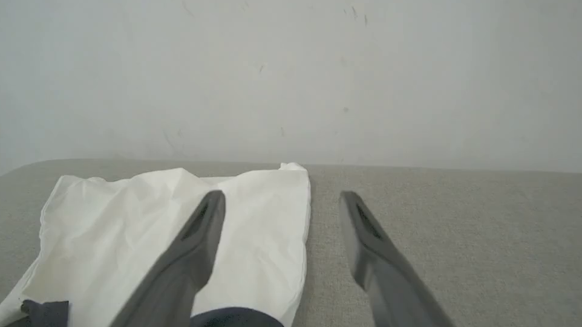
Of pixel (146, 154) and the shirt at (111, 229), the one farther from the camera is pixel (146, 154).
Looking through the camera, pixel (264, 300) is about 25.0 centimeters away.
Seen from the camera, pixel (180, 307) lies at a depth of 7.0 centimeters.
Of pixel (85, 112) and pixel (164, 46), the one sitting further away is pixel (85, 112).
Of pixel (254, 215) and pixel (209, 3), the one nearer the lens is pixel (254, 215).
